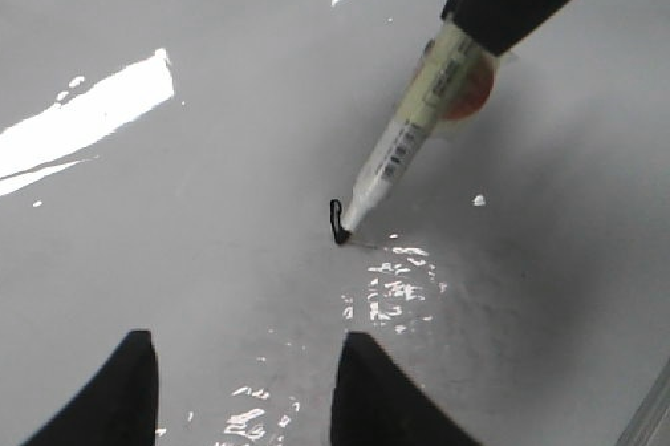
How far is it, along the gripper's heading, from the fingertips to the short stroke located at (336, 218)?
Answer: 14.8 centimeters
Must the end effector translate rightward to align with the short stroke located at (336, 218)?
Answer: Yes
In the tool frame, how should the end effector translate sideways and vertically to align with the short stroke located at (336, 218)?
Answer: Right 3.9 centimeters / down 3.2 centimeters
